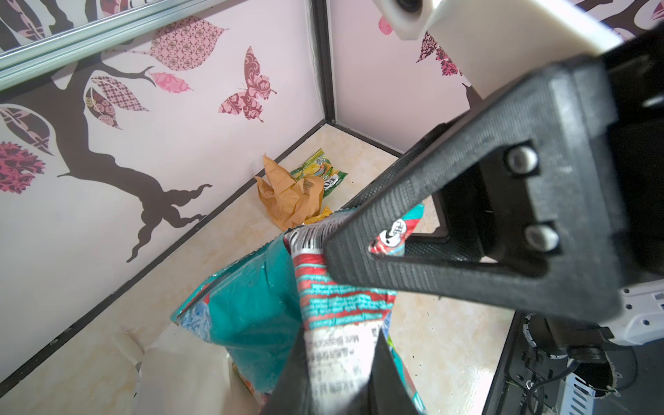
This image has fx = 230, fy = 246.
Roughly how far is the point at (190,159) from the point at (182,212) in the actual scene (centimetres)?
Straight line: 14.0 cm.

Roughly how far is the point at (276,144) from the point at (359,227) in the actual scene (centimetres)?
Straight line: 77.5 cm.

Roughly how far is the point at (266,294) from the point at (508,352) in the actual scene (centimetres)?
Straight line: 52.7 cm.

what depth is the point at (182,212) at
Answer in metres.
Looks like 0.630 m.

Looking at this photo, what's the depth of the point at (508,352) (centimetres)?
Looks like 42.4 cm.

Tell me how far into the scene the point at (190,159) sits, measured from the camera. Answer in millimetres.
About 594 mm.

